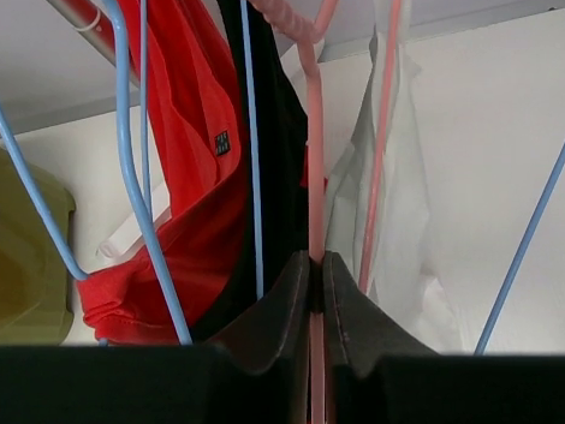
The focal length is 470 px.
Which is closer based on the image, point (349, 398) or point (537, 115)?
point (349, 398)

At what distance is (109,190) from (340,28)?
0.354m

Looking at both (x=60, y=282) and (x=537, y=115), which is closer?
(x=537, y=115)

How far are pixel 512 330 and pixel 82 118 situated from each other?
1.967 feet

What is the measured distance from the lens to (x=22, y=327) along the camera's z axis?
49.4cm

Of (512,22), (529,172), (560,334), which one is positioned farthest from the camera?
(512,22)

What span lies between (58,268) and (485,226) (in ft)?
1.583

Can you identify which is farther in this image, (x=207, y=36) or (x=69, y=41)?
(x=69, y=41)

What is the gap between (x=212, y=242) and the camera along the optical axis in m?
0.296

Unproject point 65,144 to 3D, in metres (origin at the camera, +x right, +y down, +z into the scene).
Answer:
(-0.291, -0.091, 0.652)

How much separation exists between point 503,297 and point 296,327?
0.425m

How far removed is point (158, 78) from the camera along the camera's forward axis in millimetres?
359

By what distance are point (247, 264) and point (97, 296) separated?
66 millimetres

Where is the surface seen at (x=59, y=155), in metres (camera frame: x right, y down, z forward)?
(-0.297, -0.076, 0.649)

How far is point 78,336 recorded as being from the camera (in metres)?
0.571

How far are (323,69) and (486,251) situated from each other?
0.963 feet

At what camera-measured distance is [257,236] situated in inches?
9.52

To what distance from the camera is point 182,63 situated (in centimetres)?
34.4

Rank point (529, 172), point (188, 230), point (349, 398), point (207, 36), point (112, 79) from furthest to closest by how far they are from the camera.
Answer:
1. point (112, 79)
2. point (529, 172)
3. point (207, 36)
4. point (188, 230)
5. point (349, 398)

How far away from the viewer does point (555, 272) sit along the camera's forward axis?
1.472ft

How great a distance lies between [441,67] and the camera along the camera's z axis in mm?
540

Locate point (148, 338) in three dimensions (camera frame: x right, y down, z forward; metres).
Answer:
(-0.060, 0.057, 0.215)

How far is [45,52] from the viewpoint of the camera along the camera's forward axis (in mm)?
569
